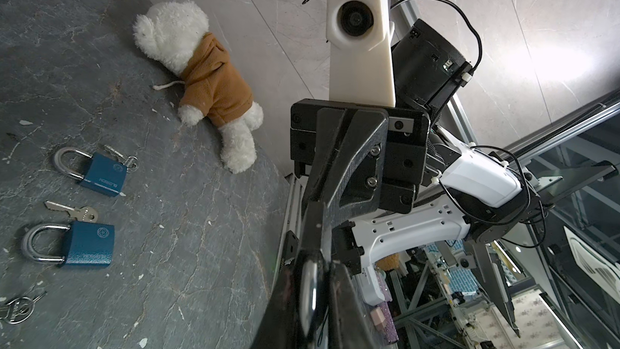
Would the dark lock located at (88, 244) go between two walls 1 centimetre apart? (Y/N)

N

